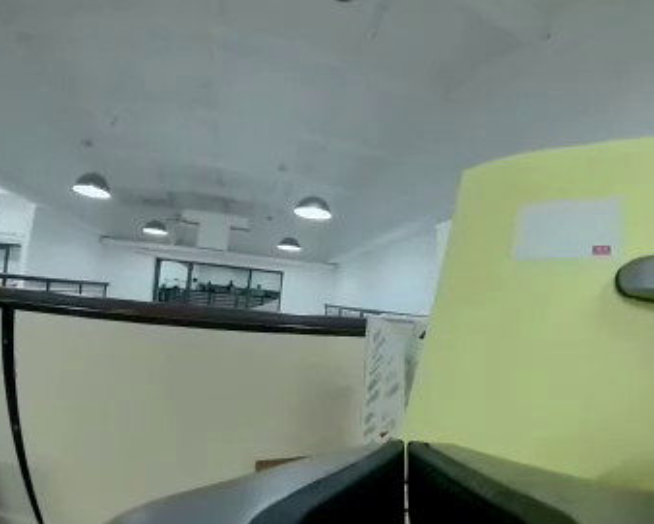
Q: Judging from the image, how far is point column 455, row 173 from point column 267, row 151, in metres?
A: ~2.8 m
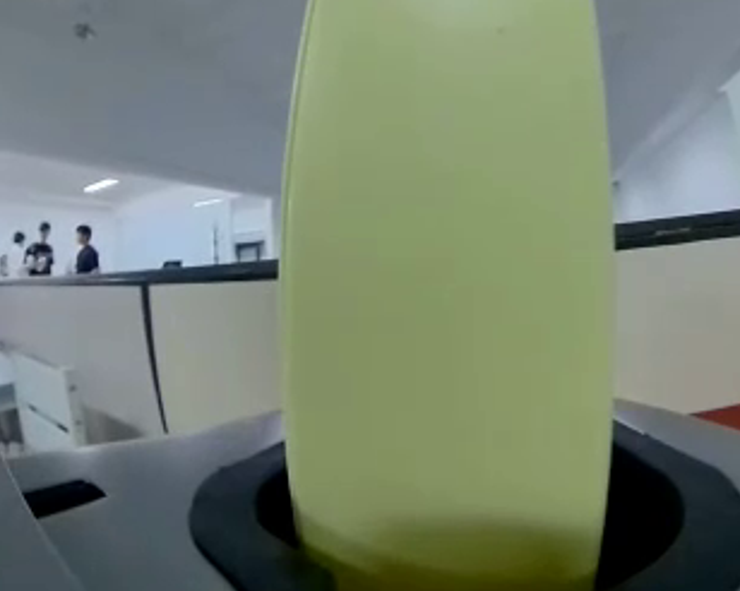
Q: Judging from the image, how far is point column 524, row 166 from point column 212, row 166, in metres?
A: ~5.2 m
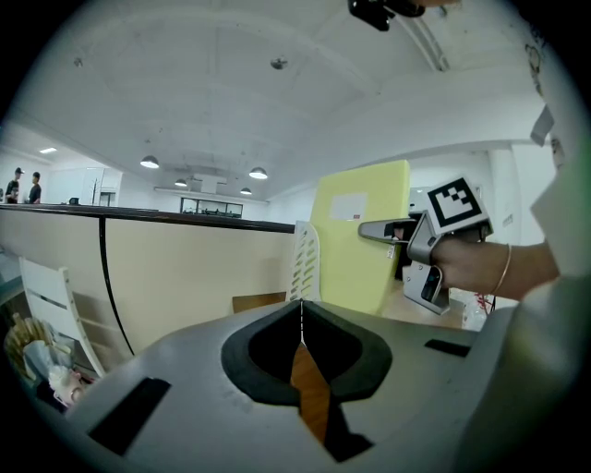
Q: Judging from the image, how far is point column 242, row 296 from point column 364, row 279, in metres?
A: ~0.5 m
